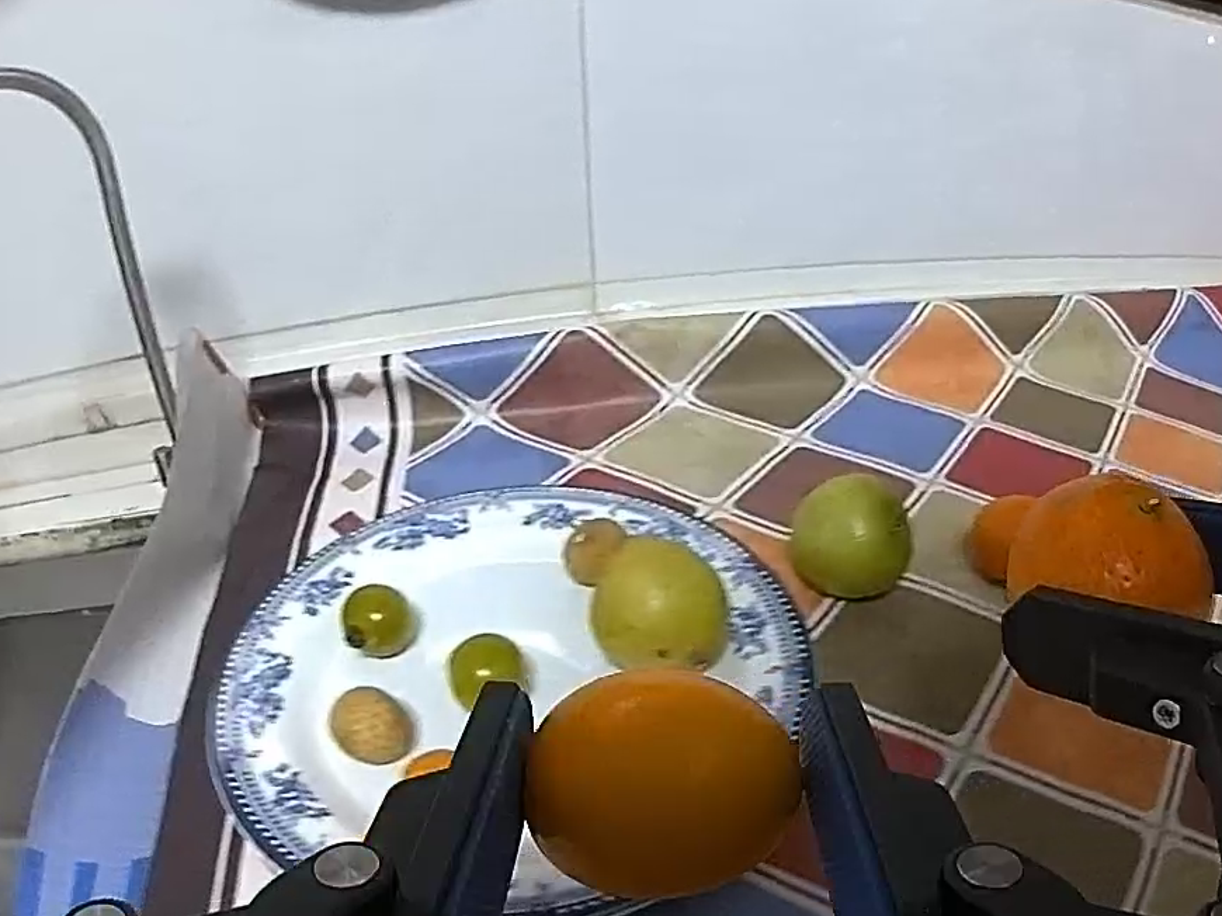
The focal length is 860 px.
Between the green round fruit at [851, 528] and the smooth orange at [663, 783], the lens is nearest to the smooth orange.
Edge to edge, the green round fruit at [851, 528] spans five centimetres.
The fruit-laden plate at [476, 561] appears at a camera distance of thirty-six centimetres.
